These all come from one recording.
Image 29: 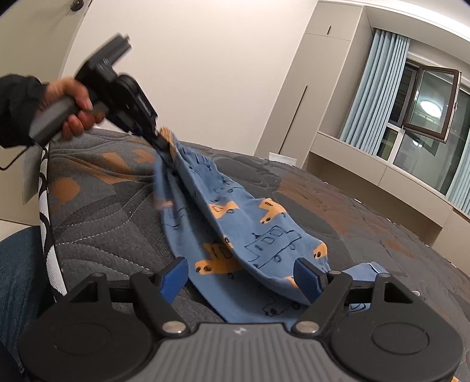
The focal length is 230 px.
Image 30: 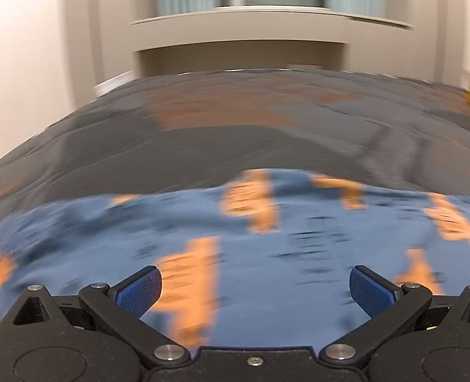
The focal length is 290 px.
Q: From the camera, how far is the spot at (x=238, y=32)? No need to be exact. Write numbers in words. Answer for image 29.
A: one hundred fifty-four centimetres
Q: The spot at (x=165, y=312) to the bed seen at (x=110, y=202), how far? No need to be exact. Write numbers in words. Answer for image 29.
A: twenty-one centimetres
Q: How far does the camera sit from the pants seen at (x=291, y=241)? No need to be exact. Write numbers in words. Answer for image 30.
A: twenty-three centimetres
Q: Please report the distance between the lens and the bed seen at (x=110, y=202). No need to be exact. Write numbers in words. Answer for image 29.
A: twenty-three centimetres
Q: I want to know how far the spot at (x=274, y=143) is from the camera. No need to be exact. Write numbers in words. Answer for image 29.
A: two hundred seventeen centimetres
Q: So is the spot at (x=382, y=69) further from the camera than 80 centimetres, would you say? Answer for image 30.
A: yep
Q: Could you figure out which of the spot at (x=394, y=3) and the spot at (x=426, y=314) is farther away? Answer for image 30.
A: the spot at (x=394, y=3)
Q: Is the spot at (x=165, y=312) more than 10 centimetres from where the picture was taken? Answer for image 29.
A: nope
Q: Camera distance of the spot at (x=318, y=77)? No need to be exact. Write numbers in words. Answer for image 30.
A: one hundred seven centimetres
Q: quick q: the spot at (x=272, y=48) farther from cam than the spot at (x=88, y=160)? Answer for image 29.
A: yep
